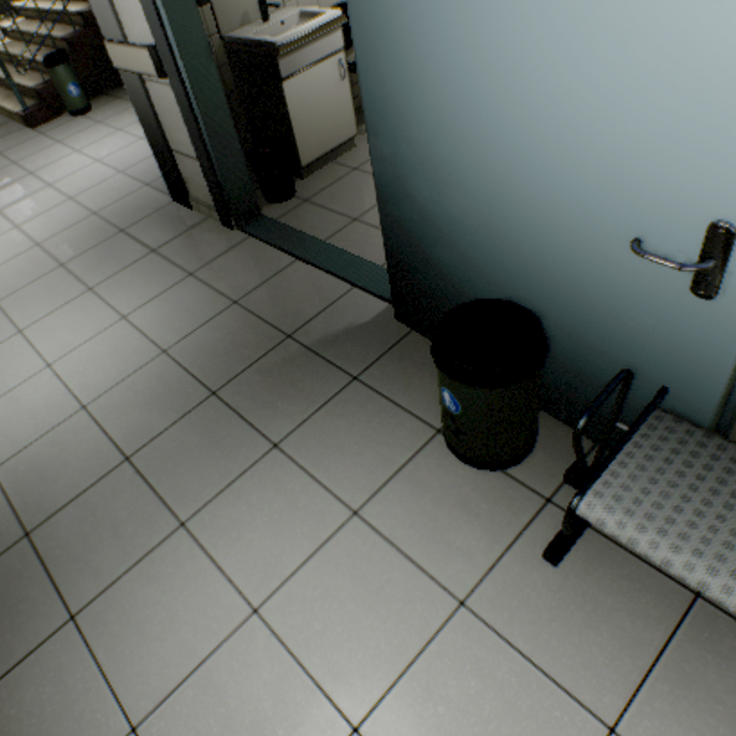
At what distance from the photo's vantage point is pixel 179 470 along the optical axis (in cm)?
250

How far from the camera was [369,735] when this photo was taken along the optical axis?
1743 millimetres

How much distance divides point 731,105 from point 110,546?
2.43 meters

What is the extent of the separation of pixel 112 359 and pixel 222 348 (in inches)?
25.6

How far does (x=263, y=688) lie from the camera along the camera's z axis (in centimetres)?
186

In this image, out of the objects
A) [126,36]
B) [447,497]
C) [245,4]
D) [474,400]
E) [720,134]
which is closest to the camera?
[720,134]

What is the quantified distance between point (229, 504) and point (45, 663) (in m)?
0.83

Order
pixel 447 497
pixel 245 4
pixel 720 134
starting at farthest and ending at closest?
pixel 245 4, pixel 447 497, pixel 720 134

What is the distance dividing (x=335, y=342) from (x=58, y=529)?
1513 millimetres

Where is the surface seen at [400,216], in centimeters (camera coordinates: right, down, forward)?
(12, -64, 239)

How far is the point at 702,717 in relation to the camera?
1692 millimetres

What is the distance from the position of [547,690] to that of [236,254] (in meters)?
2.86

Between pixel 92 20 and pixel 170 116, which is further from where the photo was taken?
pixel 92 20

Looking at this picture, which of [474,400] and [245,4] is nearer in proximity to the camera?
[474,400]

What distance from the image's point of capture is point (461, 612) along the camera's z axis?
1.95 m

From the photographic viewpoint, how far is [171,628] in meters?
2.02

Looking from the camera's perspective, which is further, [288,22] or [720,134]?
[288,22]

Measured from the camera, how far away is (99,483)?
8.23ft

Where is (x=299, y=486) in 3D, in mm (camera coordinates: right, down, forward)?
(-290, 479, 2362)

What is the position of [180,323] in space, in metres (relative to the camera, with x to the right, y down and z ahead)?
(-1.09, -0.27, 3.24)

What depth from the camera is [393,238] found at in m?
2.53

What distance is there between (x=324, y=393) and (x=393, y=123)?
1.22 m

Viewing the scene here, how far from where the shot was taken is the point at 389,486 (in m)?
2.31
